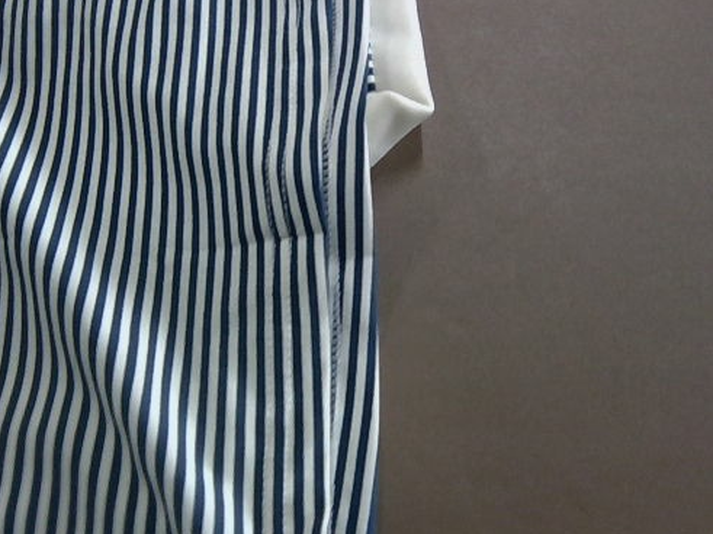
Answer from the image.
The distance from the camera to the spot at pixel x=230, y=450 comes out to 21.2 centimetres.
The distance between the lens and the spot at pixel x=654, y=154 is 24.5 centimetres.
The direct distance between the spot at pixel x=218, y=237 and the spot at pixel x=230, y=450 works out to 7.4 centimetres.
Out of the spot at pixel x=63, y=128 and the spot at pixel x=135, y=453, closest to the camera is the spot at pixel x=135, y=453.
Looking through the camera, the spot at pixel x=190, y=427 is about 21.4 centimetres away.
In this photo, of the spot at pixel x=218, y=237 and the spot at pixel x=214, y=526, the more distant one is the spot at pixel x=218, y=237.
Straight-line distance, the spot at pixel x=135, y=453 to the spot at pixel x=654, y=154: 20.6 centimetres.
